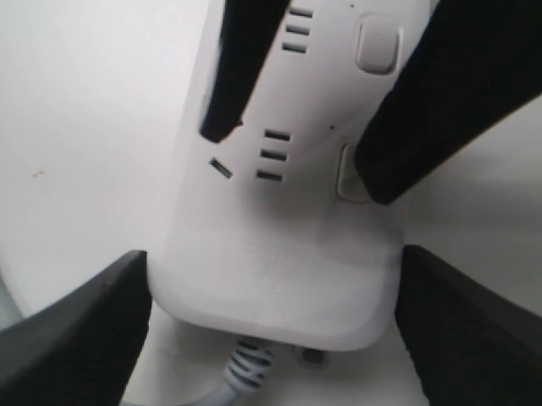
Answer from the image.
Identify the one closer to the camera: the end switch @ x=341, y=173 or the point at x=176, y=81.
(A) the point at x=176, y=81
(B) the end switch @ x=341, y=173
B
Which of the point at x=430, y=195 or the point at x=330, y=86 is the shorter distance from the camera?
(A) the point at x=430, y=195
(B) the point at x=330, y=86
B
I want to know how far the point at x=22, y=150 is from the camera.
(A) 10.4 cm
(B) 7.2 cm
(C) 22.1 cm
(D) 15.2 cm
D
